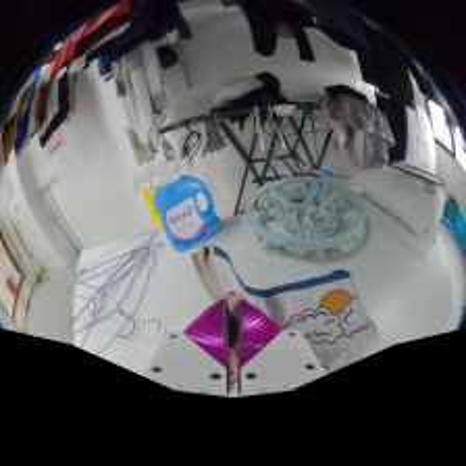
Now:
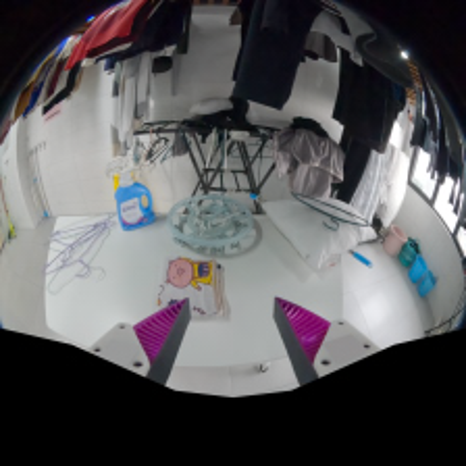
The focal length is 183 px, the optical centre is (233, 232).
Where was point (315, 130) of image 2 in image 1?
[353, 94]
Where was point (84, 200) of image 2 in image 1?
[117, 226]
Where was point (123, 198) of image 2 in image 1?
[169, 204]
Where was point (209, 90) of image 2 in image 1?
[227, 75]
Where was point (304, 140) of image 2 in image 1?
[351, 105]
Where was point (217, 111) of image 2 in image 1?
[247, 92]
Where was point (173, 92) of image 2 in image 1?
[189, 85]
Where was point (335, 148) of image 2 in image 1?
[378, 110]
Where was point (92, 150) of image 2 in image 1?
[112, 171]
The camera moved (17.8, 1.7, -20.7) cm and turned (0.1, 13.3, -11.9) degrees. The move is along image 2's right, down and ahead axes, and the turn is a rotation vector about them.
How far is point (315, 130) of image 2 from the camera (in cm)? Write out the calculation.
Match in image 1: (353, 94)
Lens distortion: too large to triangulate
Depth ≈ 109.5 cm
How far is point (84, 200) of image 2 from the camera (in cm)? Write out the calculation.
Match in image 1: (117, 226)
Lens distortion: too large to triangulate
Depth ≈ 161.3 cm
